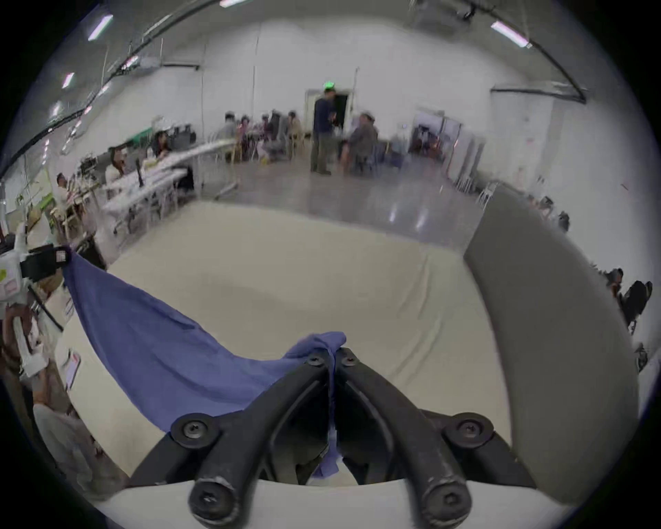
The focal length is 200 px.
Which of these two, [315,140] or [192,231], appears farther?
[315,140]

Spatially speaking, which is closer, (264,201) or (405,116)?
(264,201)

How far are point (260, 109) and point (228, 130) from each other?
3044mm

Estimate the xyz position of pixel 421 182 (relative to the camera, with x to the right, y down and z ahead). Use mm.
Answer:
(2410, -2163, 4512)

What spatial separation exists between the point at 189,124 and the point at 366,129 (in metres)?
7.90

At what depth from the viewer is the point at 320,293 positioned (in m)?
0.74

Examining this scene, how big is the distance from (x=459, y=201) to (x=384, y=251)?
4.30 metres

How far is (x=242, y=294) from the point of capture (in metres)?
0.69

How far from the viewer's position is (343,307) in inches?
27.61

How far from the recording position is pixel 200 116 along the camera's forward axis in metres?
5.26

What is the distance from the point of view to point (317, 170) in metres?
3.54

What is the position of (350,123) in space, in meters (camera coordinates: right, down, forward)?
(0.637, -4.530, 5.206)

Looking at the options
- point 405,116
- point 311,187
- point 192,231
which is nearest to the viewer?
point 192,231

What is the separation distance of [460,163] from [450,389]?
642.6cm

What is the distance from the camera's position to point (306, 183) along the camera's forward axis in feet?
10.54

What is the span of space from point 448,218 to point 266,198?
117.04 inches

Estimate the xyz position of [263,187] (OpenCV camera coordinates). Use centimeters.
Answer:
(-109.1, -126.6, 293.4)

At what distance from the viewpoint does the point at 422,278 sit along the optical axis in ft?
2.83

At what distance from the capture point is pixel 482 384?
46.6cm

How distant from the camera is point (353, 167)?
373.5 cm

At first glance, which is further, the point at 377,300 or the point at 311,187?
the point at 311,187

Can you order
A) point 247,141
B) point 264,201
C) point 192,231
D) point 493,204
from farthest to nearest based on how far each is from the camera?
point 247,141
point 264,201
point 192,231
point 493,204

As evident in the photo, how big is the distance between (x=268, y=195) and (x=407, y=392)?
2879 millimetres
